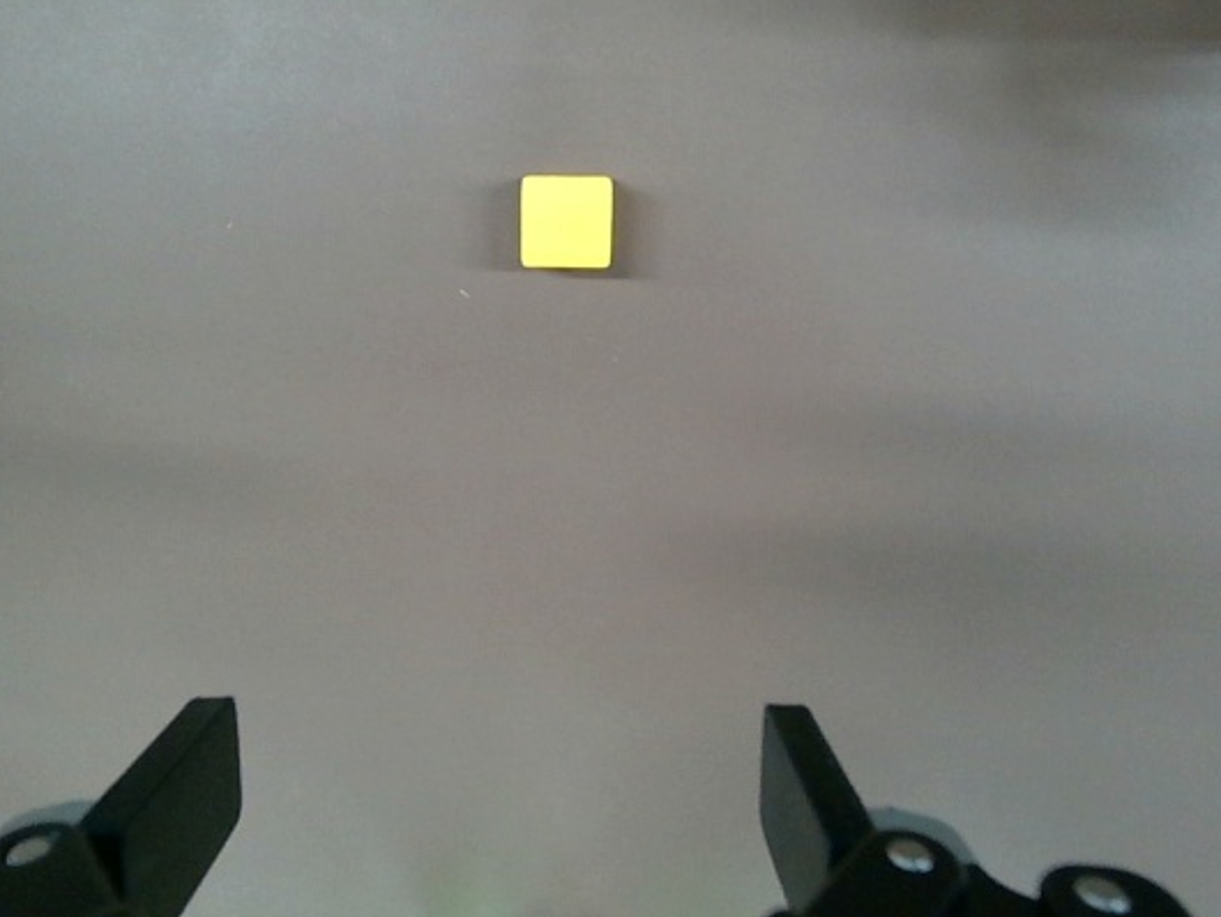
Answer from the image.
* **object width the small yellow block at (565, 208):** 1.9 inches
